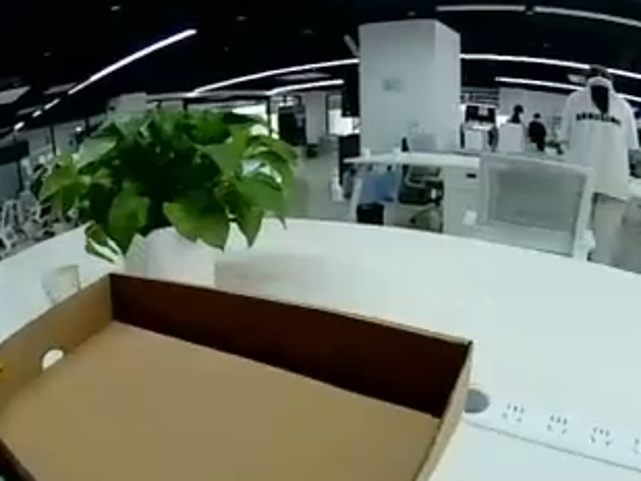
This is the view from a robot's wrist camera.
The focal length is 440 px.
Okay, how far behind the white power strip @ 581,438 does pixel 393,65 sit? approx. 478.8 cm
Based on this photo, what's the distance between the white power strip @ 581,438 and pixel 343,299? approx. 37.9 cm
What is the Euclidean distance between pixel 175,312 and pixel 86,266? approx. 83.6 cm
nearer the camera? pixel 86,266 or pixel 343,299 pixel 343,299
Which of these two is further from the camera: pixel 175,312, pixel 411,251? pixel 411,251
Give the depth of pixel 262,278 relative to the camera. approx. 72.5 cm
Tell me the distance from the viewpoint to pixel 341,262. approx. 79.0 cm
